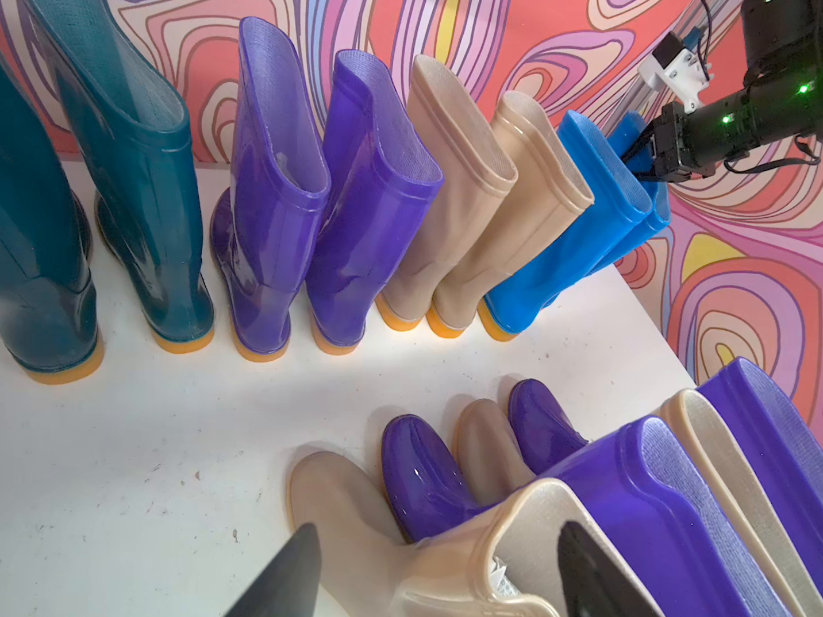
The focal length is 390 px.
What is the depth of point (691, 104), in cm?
43.5
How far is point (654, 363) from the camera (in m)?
0.72
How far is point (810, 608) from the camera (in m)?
0.22
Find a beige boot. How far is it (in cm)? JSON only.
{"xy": [450, 123], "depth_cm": 34.0}
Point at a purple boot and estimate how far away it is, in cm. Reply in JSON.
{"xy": [266, 222], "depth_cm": 26.5}
